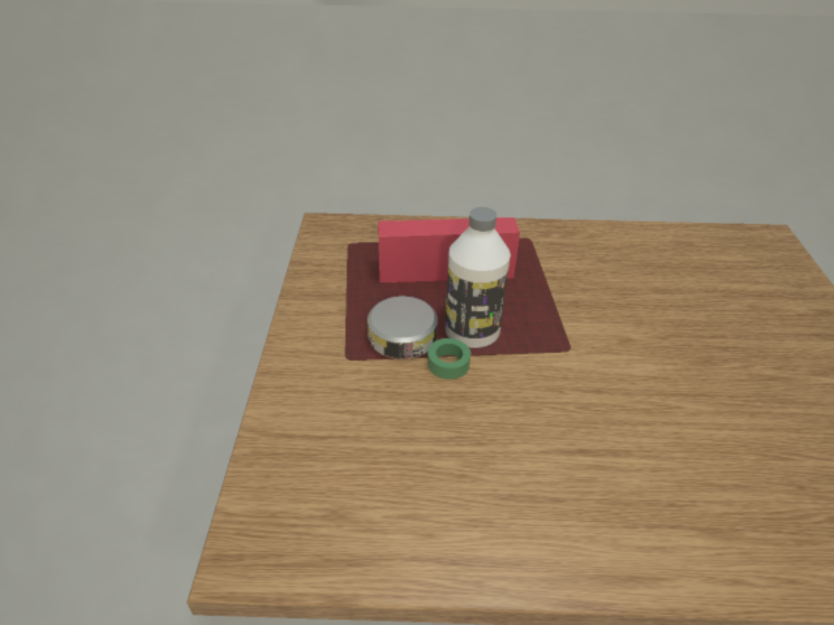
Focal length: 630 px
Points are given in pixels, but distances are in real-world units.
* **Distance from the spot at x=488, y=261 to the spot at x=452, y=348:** 122 millimetres
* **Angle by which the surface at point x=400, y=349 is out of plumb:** 1 deg
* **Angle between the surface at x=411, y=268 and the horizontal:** 90 deg
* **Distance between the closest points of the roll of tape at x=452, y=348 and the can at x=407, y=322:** 5 millimetres
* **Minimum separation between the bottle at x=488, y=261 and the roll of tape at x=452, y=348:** 12 millimetres
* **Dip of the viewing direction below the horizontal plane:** 41 deg
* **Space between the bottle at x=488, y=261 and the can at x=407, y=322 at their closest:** 13 millimetres
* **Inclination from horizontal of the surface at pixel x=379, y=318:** 0 deg
